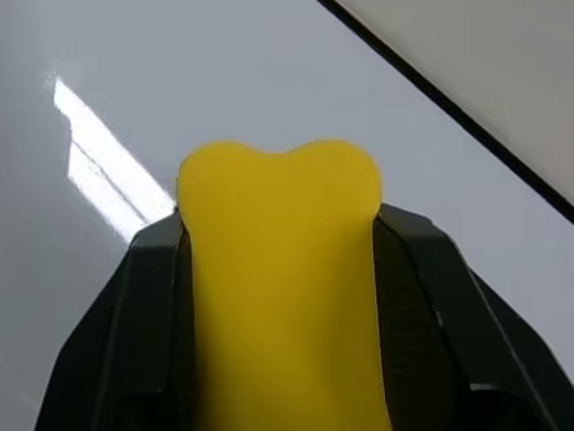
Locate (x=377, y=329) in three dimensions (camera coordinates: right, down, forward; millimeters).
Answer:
(13, 17, 90)

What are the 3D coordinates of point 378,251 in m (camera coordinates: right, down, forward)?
(0.014, 0.005, 0.091)

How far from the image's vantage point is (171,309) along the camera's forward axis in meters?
0.069

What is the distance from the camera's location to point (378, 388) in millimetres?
87

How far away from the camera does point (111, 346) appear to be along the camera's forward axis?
65 millimetres

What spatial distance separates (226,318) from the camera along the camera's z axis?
88 mm

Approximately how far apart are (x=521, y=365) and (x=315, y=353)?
0.029 metres

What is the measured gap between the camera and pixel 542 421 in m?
0.065

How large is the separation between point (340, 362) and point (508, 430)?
1.02 inches

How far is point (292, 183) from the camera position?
94 millimetres

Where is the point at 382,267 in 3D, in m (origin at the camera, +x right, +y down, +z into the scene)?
(0.014, 0.008, 0.089)

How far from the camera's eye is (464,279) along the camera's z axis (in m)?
0.075

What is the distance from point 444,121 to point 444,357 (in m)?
0.134

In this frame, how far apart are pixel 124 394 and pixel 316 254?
40mm

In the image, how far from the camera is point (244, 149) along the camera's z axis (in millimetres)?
95

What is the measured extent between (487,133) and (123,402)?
16.1cm

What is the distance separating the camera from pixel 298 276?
3.56 inches
